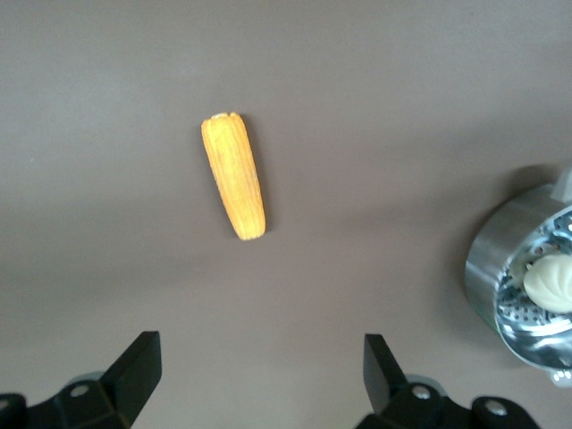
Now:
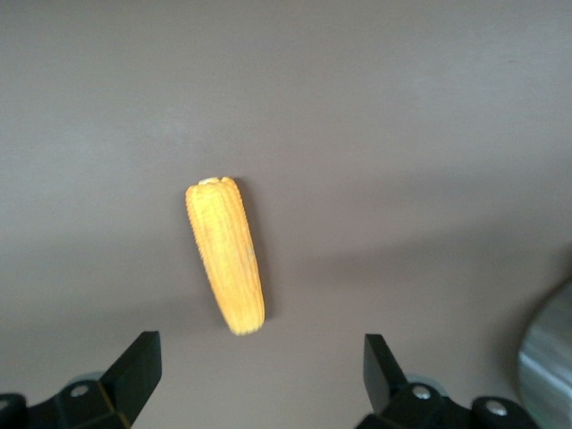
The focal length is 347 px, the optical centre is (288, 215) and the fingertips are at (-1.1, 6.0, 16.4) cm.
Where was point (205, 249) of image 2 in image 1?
[218, 171]
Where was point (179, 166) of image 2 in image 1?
[194, 104]
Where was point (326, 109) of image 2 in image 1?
[316, 55]
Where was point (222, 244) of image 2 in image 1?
[231, 166]
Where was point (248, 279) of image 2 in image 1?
[252, 195]
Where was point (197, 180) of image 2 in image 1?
[210, 115]
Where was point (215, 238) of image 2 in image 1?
[226, 161]
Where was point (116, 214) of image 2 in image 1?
[143, 145]
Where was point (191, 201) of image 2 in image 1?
[206, 132]
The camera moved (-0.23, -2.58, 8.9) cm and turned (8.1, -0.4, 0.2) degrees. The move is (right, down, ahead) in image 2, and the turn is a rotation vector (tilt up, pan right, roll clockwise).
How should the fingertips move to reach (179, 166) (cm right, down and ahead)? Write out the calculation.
Match in image 1: (194, 104)
Lens distortion: small
Without the rotation = (194, 104) rotated by (-8.1, 0.4, -0.2) degrees = (199, 157)
Shift in x = 199 - 179 = 20 px
Pixels from centre = 199 - 288 = -89 px
Depth = (focal length * move right - pixels from centre * move ahead) / shift = (347 * (-0.23) - (-89) * 8.9) / 20 = (-79.81 - (-792.1)) / 20 = 712.29 / 20 = 35.6 cm
Right of the camera = (x - centre x) * depth / focal length = (179 - 288) * 35.6 / 347 = -11.2 cm
Down from the camera = (y - centre y) * depth / focal length = (166 - 215) * 35.6 / 347 = -5.0 cm
Offset = (right, down, depth) - fingertips = (-11.2, -5.0, 35.6) - (-1.1, 6.0, 16.4) = (-10.1, -11.0, 19.2) cm
Is that point where the fingertips would close? no
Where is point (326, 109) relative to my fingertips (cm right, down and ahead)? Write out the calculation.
Match in image 1: (316, 55)
Lens distortion: small
Without the rotation = (316, 55) rotated by (-8.1, 0.4, -0.2) degrees = (316, 111)
Shift in x = 316 - 326 = -10 px
Pixels from centre = 316 - 288 = 28 px
Depth = (focal length * move right - pixels from centre * move ahead) / shift = (347 * (-0.23) - 28 * 8.9) / (-10) = (-79.81 - 249.2) / (-10) = -329.01 / (-10) = 32.9 cm
Right of the camera = (x - centre x) * depth / focal length = (326 - 288) * 32.9 / 347 = 3.6 cm
Down from the camera = (y - centre y) * depth / focal length = (109 - 215) * 32.9 / 347 = -10.1 cm
Offset = (right, down, depth) - fingertips = (3.6, -10.1, 32.9) - (-1.1, 6.0, 16.4) = (4.7, -16.1, 16.5) cm
Is that point where the fingertips would close? no
